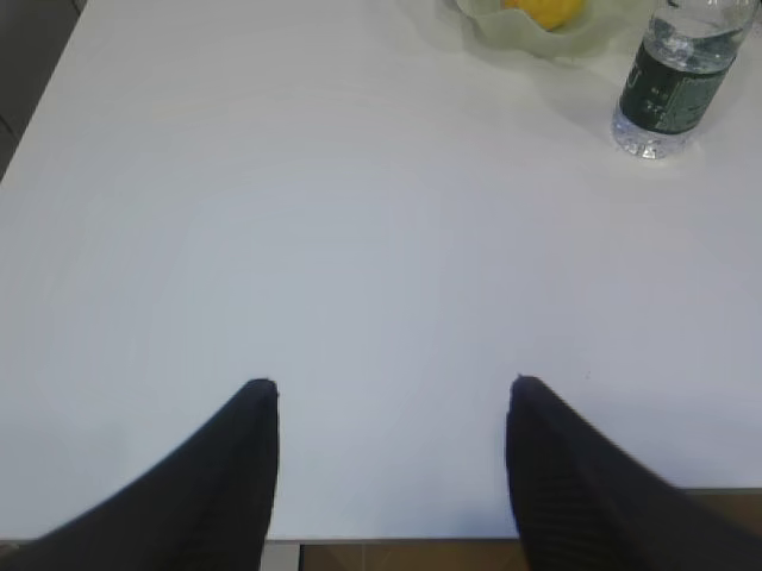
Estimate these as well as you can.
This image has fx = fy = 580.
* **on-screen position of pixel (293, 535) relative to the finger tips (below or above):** below
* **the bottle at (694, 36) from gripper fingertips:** 34.0 centimeters
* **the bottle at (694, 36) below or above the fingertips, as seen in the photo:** above
